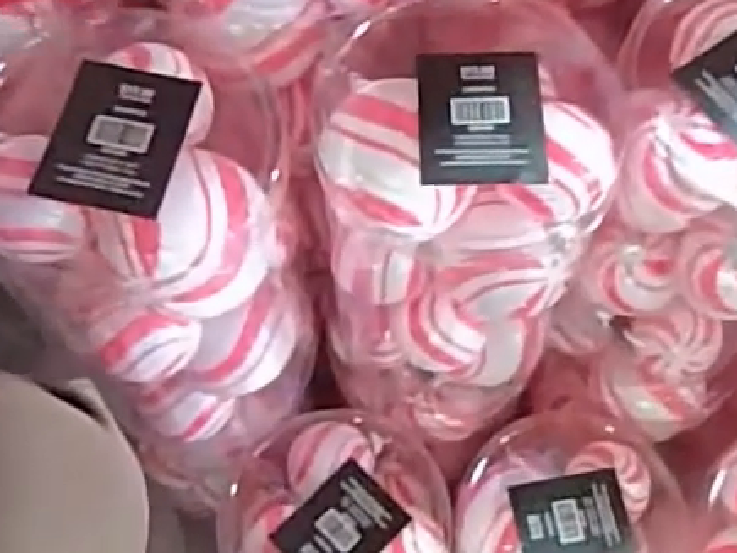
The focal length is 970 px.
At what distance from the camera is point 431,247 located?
0.458 meters

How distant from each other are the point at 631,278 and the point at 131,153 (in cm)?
24.8

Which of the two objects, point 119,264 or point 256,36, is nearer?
point 119,264

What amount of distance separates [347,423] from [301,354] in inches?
2.05

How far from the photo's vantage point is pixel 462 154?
1.234 ft

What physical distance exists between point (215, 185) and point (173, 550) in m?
0.439

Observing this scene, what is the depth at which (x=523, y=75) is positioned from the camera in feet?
1.295

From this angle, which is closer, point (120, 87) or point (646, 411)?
point (120, 87)

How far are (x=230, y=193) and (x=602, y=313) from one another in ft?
0.878

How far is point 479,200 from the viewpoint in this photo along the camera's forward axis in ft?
1.404

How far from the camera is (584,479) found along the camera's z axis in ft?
1.756

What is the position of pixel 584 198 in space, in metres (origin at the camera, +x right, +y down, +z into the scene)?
(0.086, -0.031, 0.383)

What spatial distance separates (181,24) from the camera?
41.4 centimetres

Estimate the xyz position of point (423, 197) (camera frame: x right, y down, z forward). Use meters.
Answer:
(0.022, -0.032, 0.390)

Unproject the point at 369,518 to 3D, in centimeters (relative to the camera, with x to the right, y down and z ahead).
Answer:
(0.1, 13.3, 52.8)

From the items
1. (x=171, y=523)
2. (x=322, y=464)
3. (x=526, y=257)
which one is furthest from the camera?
(x=171, y=523)

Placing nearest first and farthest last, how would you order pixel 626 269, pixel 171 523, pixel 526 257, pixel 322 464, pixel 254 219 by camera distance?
1. pixel 254 219
2. pixel 526 257
3. pixel 626 269
4. pixel 322 464
5. pixel 171 523

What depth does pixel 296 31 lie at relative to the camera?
0.438 meters

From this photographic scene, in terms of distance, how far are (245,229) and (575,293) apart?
24.6cm

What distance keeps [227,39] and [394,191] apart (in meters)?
0.101

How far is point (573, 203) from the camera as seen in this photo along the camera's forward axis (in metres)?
0.385

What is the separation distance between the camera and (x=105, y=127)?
0.384 m

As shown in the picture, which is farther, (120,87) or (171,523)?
(171,523)
